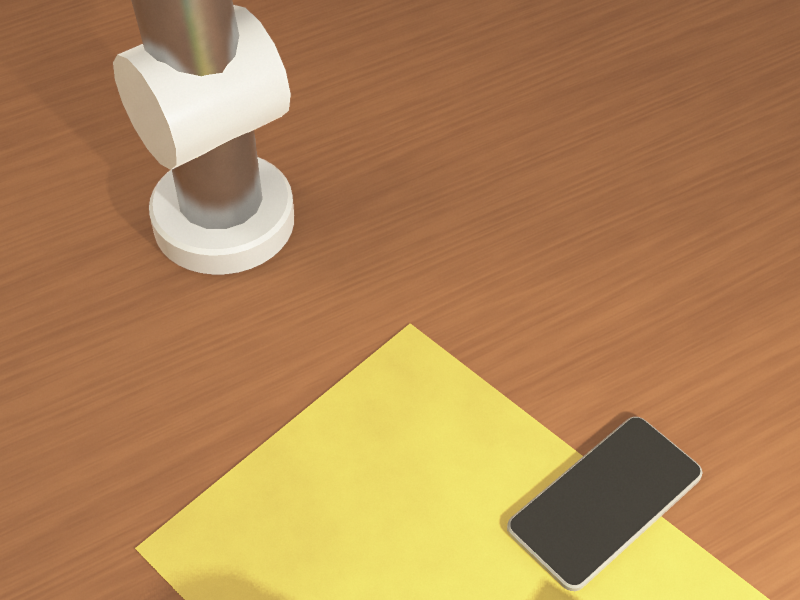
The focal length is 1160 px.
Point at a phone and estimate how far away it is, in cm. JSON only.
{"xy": [603, 502], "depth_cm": 92.3}
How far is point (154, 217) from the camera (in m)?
1.078
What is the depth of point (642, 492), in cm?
92.9
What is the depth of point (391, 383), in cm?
100.3
